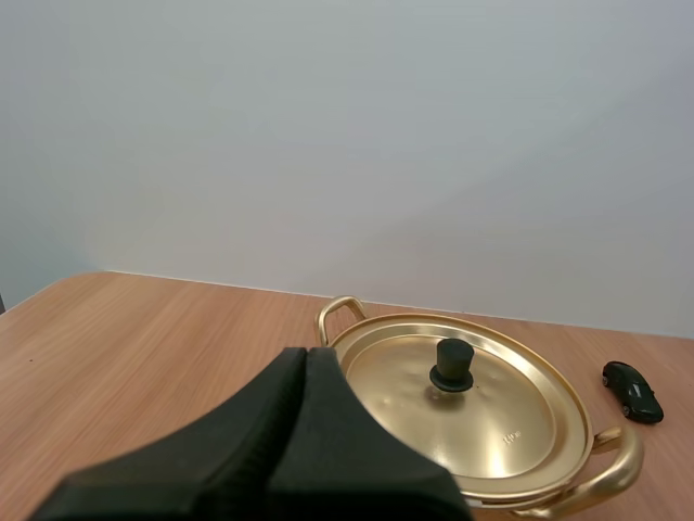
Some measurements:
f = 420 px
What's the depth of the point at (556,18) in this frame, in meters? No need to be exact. The distance from the camera to the point at (556,18) is 0.38 meters.
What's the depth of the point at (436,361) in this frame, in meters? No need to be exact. The distance from the camera to the point at (436,361) is 0.29 meters.
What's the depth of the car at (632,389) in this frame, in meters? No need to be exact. The distance from the camera to the car at (632,389) is 0.37 meters.
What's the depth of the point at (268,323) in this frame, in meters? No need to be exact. The distance from the camera to the point at (268,323) is 0.45 meters.
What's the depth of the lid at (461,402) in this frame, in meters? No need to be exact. The distance from the camera to the lid at (461,402) is 0.26 meters.
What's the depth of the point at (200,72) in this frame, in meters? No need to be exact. The distance from the camera to the point at (200,72) is 0.42 meters.
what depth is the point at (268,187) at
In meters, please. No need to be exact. From the lens, the point at (268,187) is about 0.46 meters away.
